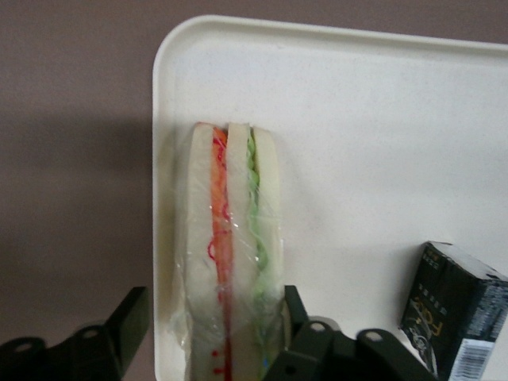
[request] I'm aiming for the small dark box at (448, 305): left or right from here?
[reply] right
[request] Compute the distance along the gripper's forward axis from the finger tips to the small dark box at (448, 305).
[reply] ~1.5 centimeters
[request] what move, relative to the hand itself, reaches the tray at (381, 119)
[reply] right 9.4 centimeters; up 9.4 centimeters; forward 5.2 centimeters
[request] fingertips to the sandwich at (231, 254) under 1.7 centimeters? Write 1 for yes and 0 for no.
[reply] 0
